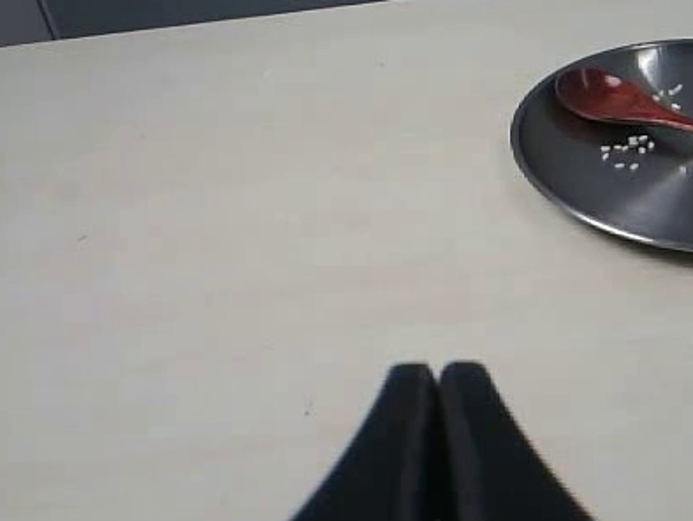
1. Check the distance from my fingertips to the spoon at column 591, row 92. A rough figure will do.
0.40 metres
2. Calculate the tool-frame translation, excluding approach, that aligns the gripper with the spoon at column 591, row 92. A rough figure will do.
right by 0.09 metres / down by 0.05 metres
